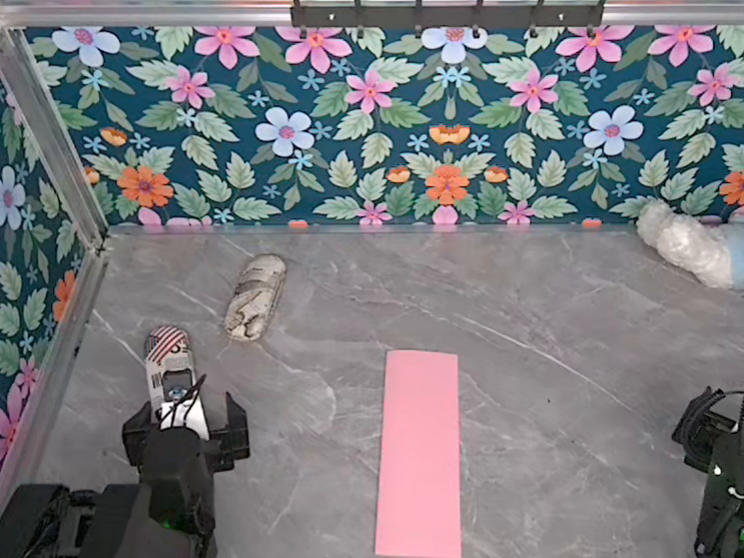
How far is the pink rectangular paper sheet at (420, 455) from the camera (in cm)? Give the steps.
Edge pixels: (380, 455), (461, 455)
True size ≈ 10.8 cm
Size in pixels = 461 - 380 = 81 px
Focal length ≈ 730 px
Depth = focal length * true size / size in pixels = 730 * 10.8 / 81 = 97.3 cm
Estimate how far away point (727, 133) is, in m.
1.123
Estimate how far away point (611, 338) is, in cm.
109.3
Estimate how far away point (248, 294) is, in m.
1.093
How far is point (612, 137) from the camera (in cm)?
113.3
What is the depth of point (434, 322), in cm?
111.2
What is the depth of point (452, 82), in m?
1.053
